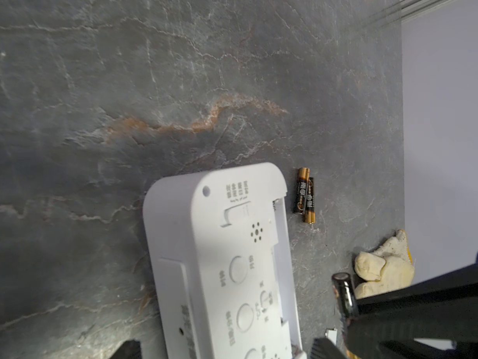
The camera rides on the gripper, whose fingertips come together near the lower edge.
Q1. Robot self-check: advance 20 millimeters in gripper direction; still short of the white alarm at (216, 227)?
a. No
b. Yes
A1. b

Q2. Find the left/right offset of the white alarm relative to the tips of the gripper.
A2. Left: 2 millimeters

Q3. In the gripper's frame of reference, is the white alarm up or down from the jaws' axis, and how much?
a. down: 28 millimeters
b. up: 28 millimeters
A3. b

